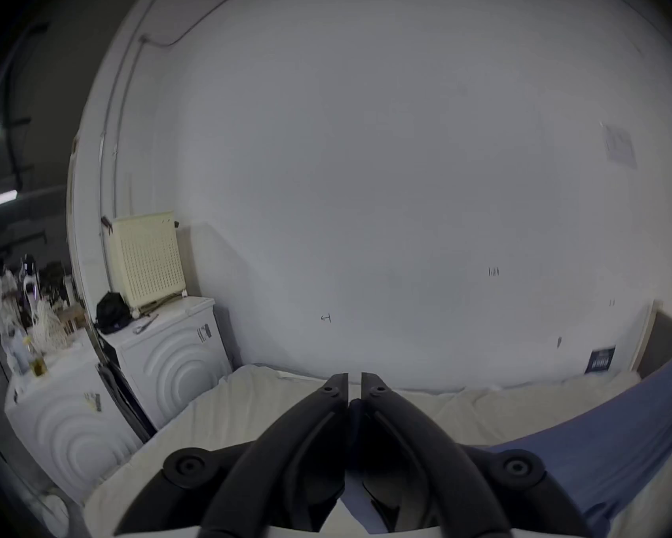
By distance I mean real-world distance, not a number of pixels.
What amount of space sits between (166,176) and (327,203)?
4.336ft

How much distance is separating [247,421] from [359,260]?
0.725 metres

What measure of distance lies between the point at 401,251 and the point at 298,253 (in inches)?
16.20

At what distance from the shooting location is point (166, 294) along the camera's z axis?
0.997 meters

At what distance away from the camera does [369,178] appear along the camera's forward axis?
0.736 m

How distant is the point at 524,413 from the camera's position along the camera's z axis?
46.3cm

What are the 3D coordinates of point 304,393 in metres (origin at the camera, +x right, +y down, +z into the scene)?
(-0.131, 0.489, 0.799)

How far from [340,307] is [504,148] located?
84.5 centimetres

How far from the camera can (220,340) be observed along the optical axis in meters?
1.067

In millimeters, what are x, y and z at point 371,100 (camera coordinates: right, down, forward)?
(116, -609, 662)

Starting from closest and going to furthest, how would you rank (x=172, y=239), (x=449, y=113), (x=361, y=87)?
(x=449, y=113) < (x=361, y=87) < (x=172, y=239)

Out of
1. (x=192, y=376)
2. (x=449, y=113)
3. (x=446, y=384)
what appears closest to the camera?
(x=449, y=113)

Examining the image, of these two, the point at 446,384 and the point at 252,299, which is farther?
the point at 252,299

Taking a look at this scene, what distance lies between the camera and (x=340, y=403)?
0.272 feet

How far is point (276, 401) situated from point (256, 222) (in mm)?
756

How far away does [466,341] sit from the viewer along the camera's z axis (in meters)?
0.712

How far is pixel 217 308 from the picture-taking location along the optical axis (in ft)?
4.057

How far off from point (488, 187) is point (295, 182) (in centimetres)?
70.7

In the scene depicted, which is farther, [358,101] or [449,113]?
[358,101]

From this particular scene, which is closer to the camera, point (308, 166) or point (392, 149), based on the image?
point (392, 149)

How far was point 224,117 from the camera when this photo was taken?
0.928 meters

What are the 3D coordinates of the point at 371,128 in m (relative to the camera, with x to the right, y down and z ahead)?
(0.115, -0.495, 0.690)

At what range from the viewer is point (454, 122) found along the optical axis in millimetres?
575
